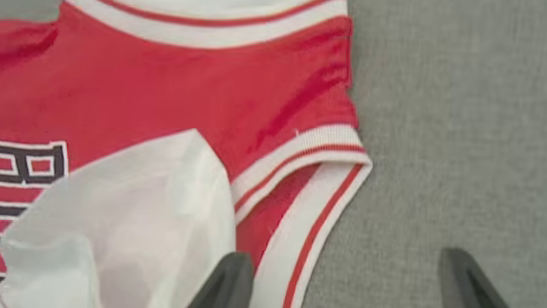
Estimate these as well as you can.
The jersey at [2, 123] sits 10 in from the camera.
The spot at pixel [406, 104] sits 8 in from the camera.
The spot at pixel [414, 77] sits 9 in from the camera.
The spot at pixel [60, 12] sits 11 in from the camera.
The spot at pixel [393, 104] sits 8 in from the camera.
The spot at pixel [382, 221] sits 8 in from the camera.
